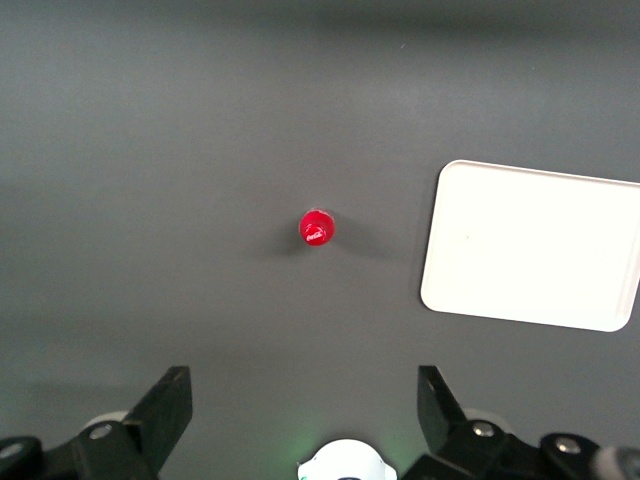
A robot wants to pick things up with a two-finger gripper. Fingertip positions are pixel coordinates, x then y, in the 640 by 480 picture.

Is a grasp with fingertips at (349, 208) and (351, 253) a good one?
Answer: No

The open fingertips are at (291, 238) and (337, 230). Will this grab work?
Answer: Yes

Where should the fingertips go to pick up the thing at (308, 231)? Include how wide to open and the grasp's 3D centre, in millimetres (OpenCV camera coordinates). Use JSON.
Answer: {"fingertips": [[293, 223], [336, 233]], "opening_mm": 58, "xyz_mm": [-13, -16, 517]}

